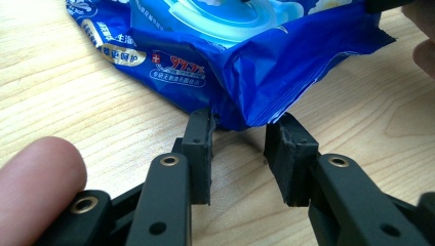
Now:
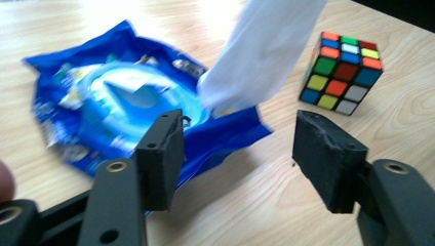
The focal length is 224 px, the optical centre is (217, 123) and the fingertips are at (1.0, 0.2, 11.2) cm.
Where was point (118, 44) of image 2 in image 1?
out of view
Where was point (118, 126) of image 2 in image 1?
[189, 17]
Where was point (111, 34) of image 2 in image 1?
out of view
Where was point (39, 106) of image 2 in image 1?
[74, 1]
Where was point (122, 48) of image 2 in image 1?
out of view
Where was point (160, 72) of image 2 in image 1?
out of view
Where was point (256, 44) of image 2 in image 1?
out of view
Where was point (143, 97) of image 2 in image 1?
out of view
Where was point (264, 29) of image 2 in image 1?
out of view
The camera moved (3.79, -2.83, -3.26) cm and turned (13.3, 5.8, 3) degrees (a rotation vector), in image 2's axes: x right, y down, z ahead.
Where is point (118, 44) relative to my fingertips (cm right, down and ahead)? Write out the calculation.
In image 1: out of view, so can't triangulate
Estimated depth ≈ 24.5 cm
Right of the camera = (x - centre x) × depth / focal length = (118 - 217) × 24.5 / 224 = -10.8 cm
Down from the camera = (y - centre y) × depth / focal length = (44 - 123) × 24.5 / 224 = -8.6 cm
From the fingertips = (right, down, depth) - fingertips = (-10.8, -8.6, 24.5) - (1.0, 0.2, 11.2) = (-11.8, -8.8, 13.3) cm
Between the fingers? no
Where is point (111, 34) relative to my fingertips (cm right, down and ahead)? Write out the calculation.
In image 1: out of view, so can't triangulate
Estimated depth ≈ 24.1 cm
Right of the camera ≈ -11.5 cm
Down from the camera ≈ -9.7 cm
From the fingertips = (right, down, depth) - fingertips = (-11.5, -9.7, 24.1) - (1.0, 0.2, 11.2) = (-12.5, -9.9, 12.9) cm
Between the fingers? no
